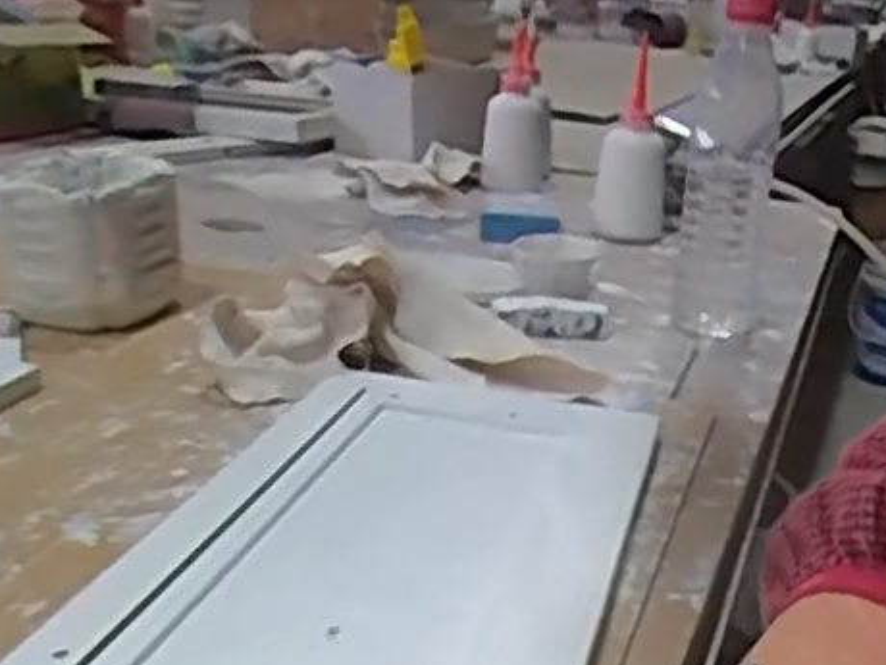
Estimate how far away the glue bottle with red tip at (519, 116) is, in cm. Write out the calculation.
Edges: (522, 22), (521, 193)
Physical size ≈ 18.0 cm
Apparent size = √((522 - 521)² + (193 - 22)²) = 171 px
Focal length ≈ 1210 px
Distance from the camera = focal length · physical size / apparent size = 1210 · 18.0 / 171 = 127.4 cm
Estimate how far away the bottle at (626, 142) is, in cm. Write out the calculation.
Edges: (642, 36), (636, 244)
Physical size ≈ 18.7 cm
Apparent size = √((642 - 636)² + (244 - 36)²) = 208 px
Distance from the camera = focal length · physical size / apparent size = 1210 · 18.7 / 208 = 108.8 cm
